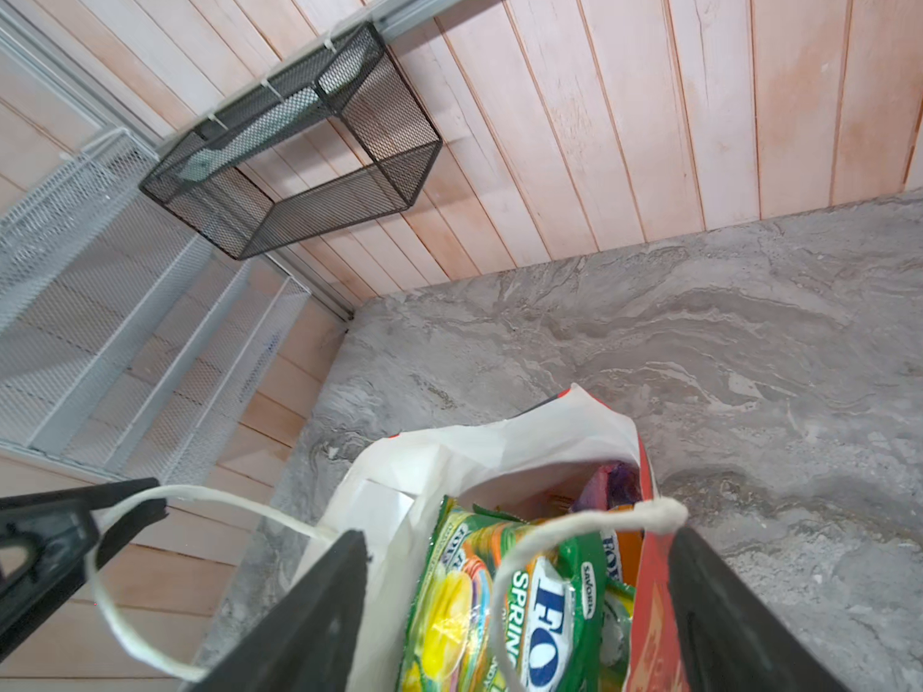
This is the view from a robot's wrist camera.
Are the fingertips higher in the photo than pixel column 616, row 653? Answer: Yes.
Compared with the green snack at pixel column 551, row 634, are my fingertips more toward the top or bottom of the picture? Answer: Top.
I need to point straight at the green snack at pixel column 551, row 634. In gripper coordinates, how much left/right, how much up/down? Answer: Right: 1.9 centimetres and down: 13.4 centimetres.
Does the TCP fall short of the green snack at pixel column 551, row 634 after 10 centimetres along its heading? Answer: No.
